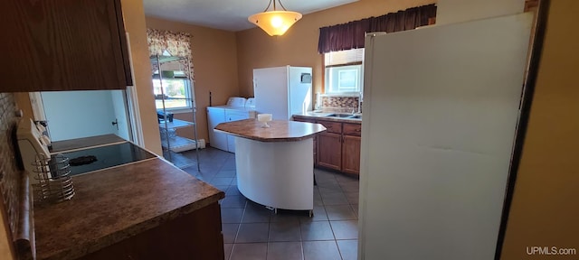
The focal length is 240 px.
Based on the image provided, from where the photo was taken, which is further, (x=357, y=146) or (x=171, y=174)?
(x=357, y=146)

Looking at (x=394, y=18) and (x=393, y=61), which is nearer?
(x=393, y=61)

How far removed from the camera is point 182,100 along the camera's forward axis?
15.9 feet

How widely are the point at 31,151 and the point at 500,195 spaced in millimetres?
2031

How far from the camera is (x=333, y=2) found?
11.5ft

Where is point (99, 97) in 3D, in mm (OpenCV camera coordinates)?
(-2680, -454, 3416)

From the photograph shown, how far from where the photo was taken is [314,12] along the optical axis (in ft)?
12.9

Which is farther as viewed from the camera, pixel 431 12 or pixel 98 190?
pixel 431 12

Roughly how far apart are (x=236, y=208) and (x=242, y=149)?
0.65 meters

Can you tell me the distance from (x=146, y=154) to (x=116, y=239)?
0.98 meters

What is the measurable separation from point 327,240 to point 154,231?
1530 millimetres

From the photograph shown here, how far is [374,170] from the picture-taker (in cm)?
130

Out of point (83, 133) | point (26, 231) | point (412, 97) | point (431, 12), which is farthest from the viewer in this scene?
point (83, 133)

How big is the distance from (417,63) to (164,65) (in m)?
4.53

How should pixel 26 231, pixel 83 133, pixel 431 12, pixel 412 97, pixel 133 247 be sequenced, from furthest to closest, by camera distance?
pixel 83 133
pixel 431 12
pixel 412 97
pixel 133 247
pixel 26 231

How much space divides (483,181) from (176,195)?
1.29 meters

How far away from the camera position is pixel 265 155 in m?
2.37

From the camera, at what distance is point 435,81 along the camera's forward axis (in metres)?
1.04

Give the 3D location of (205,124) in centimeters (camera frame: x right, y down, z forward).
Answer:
(-178, -13, 515)

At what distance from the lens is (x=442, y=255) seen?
1.16m

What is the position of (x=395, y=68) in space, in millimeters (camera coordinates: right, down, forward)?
(496, -289, 1127)

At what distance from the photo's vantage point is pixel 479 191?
998 millimetres

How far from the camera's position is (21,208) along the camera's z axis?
0.77m
